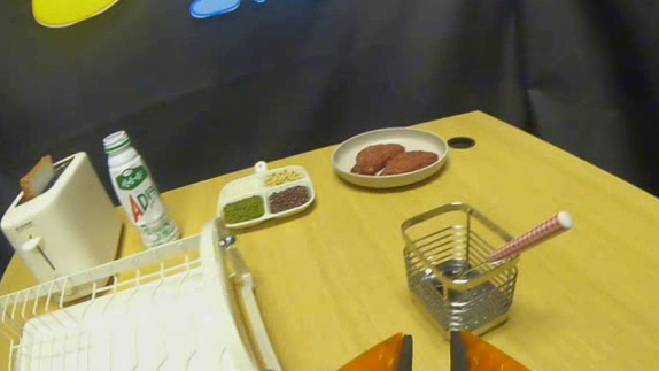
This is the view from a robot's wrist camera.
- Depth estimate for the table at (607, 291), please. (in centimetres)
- 28.2 cm
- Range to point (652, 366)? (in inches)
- 7.5 in
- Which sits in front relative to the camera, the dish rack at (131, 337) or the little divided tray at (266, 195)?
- the dish rack
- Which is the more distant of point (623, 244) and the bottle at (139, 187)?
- the bottle at (139, 187)
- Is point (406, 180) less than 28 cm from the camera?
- no
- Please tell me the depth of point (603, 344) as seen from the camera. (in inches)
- 9.2 in
